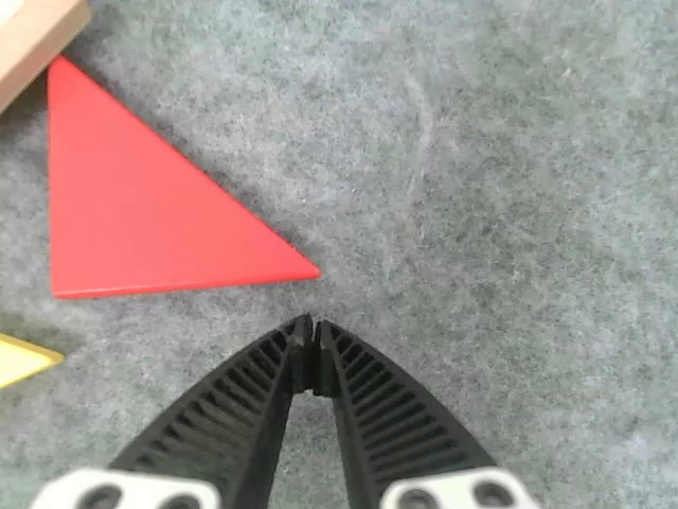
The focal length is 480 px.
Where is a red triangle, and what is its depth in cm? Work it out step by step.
Pixel: (138, 200)
Edge pixels: (78, 298), (190, 162)
Apparent size = sqrt((190 - 78)**2 + (298 - 162)**2) = 176 px
Real size ~ 4.4 cm
Distance from the camera = focal length * real size / apparent size = 480 * 4.4 / 176 = 12.0 cm
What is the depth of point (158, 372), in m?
0.130
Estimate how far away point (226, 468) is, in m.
0.077
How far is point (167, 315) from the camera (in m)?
0.132
